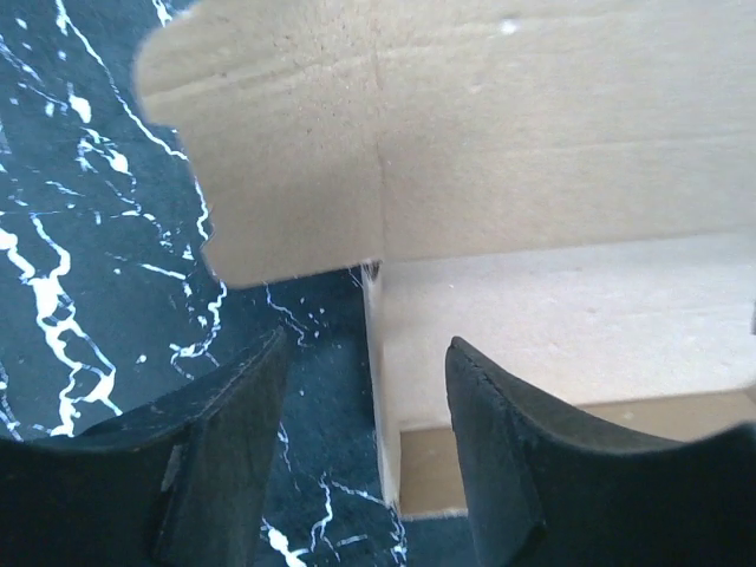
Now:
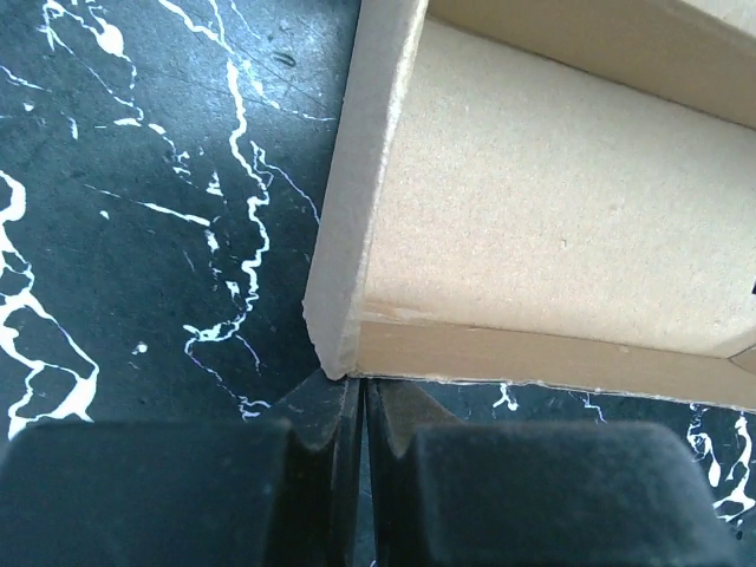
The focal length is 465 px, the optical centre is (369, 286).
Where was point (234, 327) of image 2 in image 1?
[204, 347]
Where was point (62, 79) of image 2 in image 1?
[90, 188]
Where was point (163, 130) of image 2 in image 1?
[153, 217]
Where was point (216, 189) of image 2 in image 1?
[189, 255]
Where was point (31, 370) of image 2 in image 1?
[72, 369]
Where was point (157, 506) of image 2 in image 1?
on the gripper
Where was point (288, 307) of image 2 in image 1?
[242, 335]
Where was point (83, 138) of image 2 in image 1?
[103, 224]
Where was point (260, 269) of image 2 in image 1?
[221, 309]
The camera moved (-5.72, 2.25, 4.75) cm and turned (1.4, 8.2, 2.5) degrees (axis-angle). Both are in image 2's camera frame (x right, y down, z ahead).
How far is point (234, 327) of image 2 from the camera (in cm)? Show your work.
Same point in image 1: (204, 347)
Lens distortion: small
Without the rotation = (204, 347) rotated by (-1.4, -8.2, -2.5) degrees = (127, 372)
Parallax in x = 127 − 234 = -107 px
Pixels from centre = 127 − 369 = -242 px
Depth = (focal length × move right − pixels from centre × move ahead) ÷ parallax = (465 × (-5.72) − (-242) × 4.75) ÷ (-107) = (-2659.8 − (-1149.5)) ÷ (-107) = -1510.3 ÷ (-107) = 14.1 cm
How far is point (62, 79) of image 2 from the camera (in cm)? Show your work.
Same point in image 1: (90, 188)
Lens distortion: small
Without the rotation = (90, 188) rotated by (-1.4, -8.2, -2.5) degrees = (-12, 205)
Parallax in y = 205 − 79 = 126 px
Pixels from centre = 205 − 286 = -81 px
Depth = (focal length × move down − pixels from centre × move ahead) ÷ parallax = (465 × 2.25 − (-81) × 4.75) ÷ 126 = (1046.25 − (-384.75)) ÷ 126 = 1431 ÷ 126 = 11.4 cm
